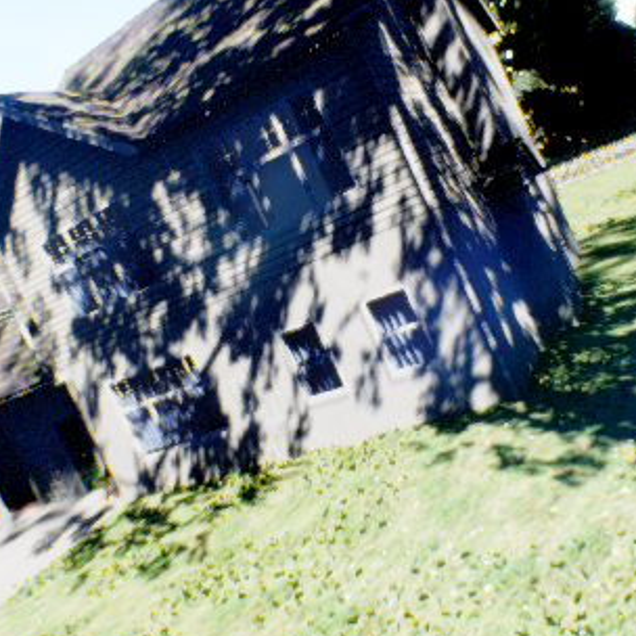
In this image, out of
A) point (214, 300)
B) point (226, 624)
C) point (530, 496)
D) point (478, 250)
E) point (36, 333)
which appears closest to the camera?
point (530, 496)

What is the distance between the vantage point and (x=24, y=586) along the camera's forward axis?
46.4 ft

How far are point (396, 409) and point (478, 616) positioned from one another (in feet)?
19.6

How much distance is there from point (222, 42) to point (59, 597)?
35.2 ft

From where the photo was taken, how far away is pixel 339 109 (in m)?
11.1

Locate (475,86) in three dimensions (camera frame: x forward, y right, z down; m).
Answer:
(13.38, 3.29, -4.83)

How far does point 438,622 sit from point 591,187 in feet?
100

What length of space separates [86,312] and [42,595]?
19.3 feet

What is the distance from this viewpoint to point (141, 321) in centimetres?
1469

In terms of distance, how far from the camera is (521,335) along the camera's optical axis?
1236 cm

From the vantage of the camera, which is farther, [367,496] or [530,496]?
[367,496]

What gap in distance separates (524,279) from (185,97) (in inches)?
303

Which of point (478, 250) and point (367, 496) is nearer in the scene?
point (367, 496)

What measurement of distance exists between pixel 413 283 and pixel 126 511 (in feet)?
29.2

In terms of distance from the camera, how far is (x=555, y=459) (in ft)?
29.1

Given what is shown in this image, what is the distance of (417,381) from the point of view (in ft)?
39.9

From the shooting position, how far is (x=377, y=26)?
11238 mm

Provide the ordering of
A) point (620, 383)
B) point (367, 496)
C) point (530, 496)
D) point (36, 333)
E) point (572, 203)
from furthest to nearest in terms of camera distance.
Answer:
point (572, 203)
point (36, 333)
point (367, 496)
point (620, 383)
point (530, 496)

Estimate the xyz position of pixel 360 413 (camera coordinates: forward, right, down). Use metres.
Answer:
(12.94, 0.85, 1.75)

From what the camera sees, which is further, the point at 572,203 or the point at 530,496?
the point at 572,203

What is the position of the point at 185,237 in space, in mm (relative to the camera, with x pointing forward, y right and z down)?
(13433, -2628, -1669)

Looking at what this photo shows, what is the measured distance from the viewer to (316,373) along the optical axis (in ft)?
44.4

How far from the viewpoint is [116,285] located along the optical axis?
49.2 ft
